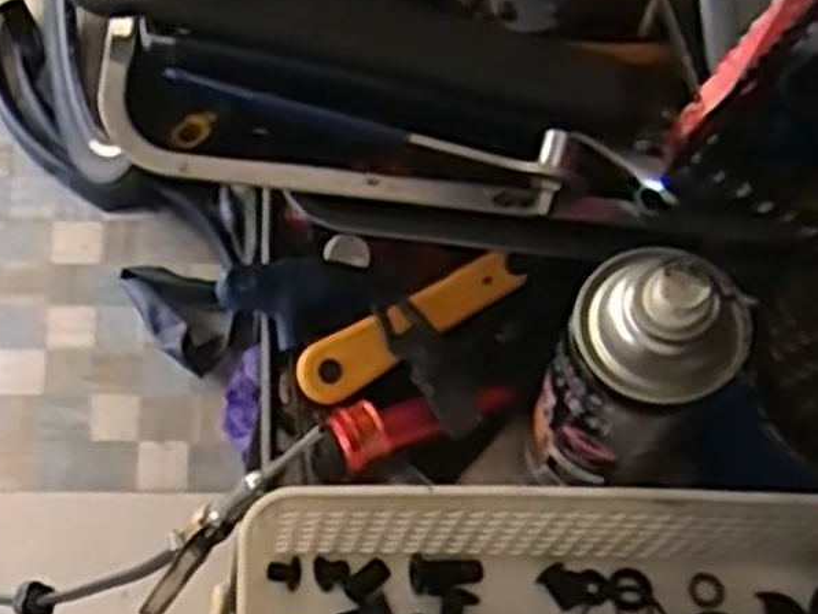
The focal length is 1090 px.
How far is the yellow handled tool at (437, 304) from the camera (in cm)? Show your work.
Edges: (300, 390), (507, 261)
True size parallel to the image plane: about 12.0 cm
Apparent size = sqrt((507 - 300)^2 + (390 - 261)^2) = 244 px
Depth = focal length * true size / apparent size = 1090 * 12.0 / 244 = 53.6 cm
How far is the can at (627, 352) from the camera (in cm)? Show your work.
Edges: (639, 250), (639, 484)
True size parallel to the image plane: about 9.6 cm
Apparent size = 484 - 250 = 234 px
Depth = focal length * true size / apparent size = 1090 * 9.6 / 234 = 44.7 cm
